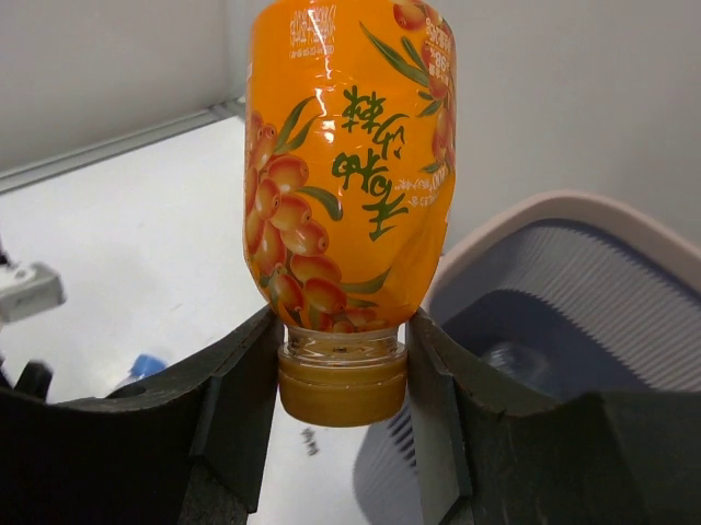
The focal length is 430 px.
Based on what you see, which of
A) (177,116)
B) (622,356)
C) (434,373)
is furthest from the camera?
(177,116)

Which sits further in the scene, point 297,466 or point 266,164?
point 297,466

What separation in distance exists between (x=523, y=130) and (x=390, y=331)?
47.2 centimetres

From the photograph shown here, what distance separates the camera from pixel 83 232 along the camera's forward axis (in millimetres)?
588

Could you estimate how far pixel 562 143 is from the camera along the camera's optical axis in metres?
0.49

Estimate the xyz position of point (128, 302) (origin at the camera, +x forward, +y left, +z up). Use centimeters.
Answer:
(53.6, 29.0, -5.4)

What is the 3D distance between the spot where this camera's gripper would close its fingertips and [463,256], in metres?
0.15

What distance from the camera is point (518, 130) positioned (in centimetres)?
51.9

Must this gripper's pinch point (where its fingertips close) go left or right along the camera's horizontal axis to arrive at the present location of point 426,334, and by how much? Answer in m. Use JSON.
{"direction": "right", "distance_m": 0.023}

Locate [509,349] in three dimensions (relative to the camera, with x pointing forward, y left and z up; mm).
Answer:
(447, -156, -94)

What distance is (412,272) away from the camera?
11.6cm

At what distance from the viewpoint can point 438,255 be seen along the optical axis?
0.13m

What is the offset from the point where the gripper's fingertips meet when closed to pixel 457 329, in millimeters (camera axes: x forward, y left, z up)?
(248, -95, -46)

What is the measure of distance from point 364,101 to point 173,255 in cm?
55.7

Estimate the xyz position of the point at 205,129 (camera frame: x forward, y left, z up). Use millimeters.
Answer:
(786, 284, 239)

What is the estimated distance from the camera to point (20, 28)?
1.883ft

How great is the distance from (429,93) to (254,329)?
0.253ft

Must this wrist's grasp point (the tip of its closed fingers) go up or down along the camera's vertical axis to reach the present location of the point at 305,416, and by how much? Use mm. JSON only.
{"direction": "down", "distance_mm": 23}

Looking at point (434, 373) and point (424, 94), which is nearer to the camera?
point (434, 373)

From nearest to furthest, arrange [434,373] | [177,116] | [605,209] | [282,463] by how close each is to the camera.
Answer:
[434,373] < [605,209] < [282,463] < [177,116]

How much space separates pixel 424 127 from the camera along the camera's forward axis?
0.11 metres

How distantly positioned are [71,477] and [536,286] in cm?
40.3

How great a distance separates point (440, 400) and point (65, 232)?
2.153 feet

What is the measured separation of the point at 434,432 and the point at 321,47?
0.297ft

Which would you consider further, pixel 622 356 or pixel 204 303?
pixel 204 303

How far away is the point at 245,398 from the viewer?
9.9cm

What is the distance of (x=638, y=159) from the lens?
444 mm
